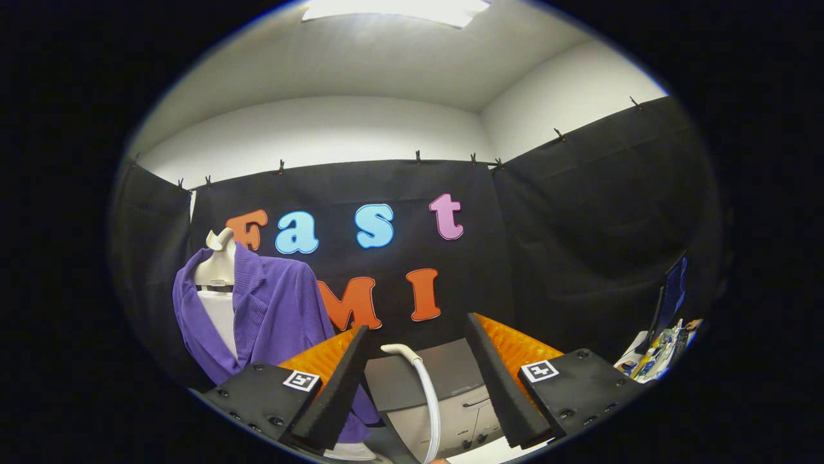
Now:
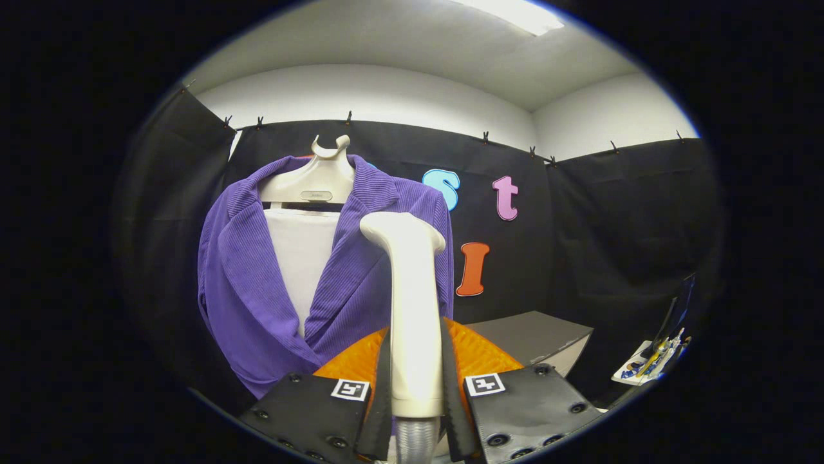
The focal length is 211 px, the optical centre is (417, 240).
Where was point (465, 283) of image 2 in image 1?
[420, 309]
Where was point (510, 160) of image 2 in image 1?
[447, 175]
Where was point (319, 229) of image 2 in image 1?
[227, 304]
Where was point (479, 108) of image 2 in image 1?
[417, 123]
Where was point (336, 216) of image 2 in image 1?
[231, 296]
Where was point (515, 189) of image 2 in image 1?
[456, 205]
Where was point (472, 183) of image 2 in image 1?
[407, 211]
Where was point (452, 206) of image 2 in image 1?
[387, 241]
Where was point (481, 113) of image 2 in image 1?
[419, 128]
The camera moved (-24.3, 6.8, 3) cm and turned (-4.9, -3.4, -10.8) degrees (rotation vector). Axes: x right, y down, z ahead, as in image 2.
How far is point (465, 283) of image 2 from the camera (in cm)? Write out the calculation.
Same point in image 1: (420, 309)
Lens distortion: too large to triangulate
Depth by eye ≈ 103.4 cm
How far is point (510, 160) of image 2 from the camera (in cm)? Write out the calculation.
Same point in image 1: (447, 175)
Lens distortion: too large to triangulate
Depth by eye ≈ 118.2 cm
